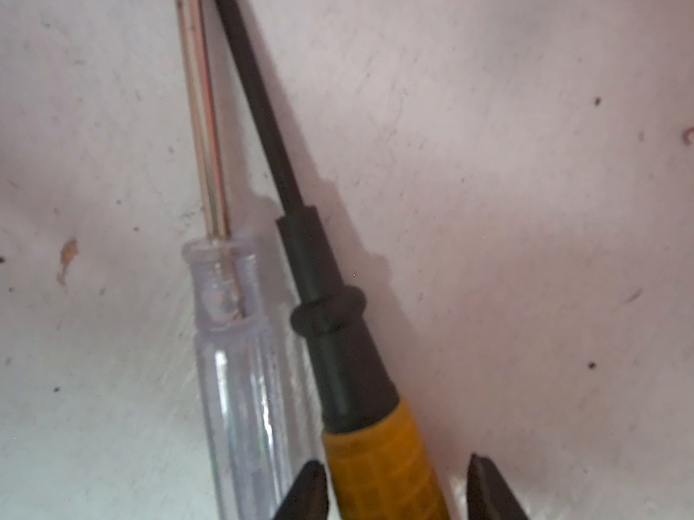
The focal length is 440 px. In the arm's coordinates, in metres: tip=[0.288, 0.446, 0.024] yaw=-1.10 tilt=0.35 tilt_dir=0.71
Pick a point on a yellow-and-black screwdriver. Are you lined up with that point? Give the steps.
Yellow-and-black screwdriver: at (384, 508)
Spot straight below the gripper: (385, 484)
Error right in the image ≈ 0.001 m
Error up in the image ≈ 0.002 m
Image right, in the arm's axes = (cos(yaw), sin(yaw)) = (cos(-1.10), sin(-1.10)) = (0.454, -0.891)
Image up, in the arm's axes = (-sin(yaw), cos(yaw)) = (0.891, 0.454)
Move = error right × image right + error up × image up = 0.001 × (0.454, -0.891) + 0.002 × (0.891, 0.454) = (0.002, 0.000) m
Target = tip + move = (0.288, 0.446) + (0.002, 0.000) = (0.290, 0.446) m
Length of the move = √(0.002² + 0.000²) = 0.002 m
Lined up (within 0.02 m)? 0.002 < 0.02, so yes
